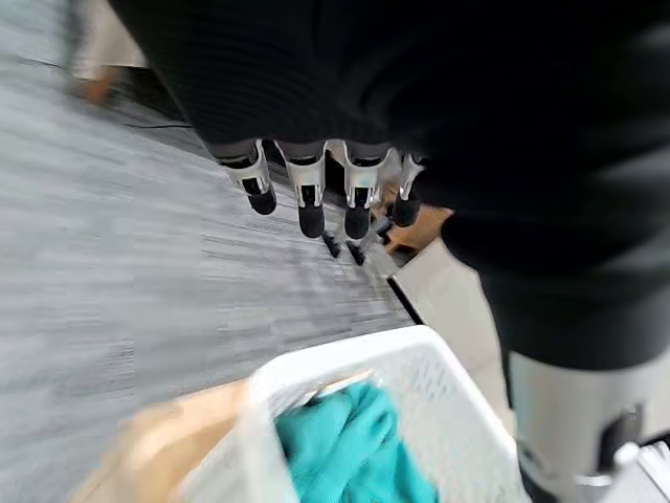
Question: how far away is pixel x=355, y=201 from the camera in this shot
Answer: About 0.168 m.

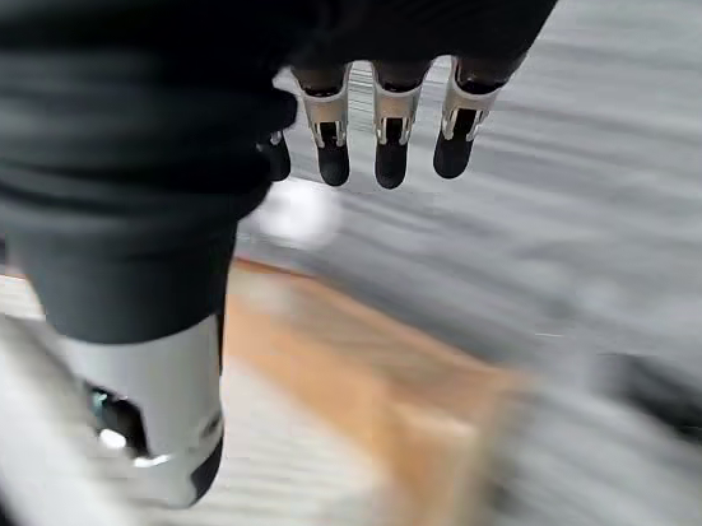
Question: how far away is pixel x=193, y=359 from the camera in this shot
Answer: About 0.069 m.

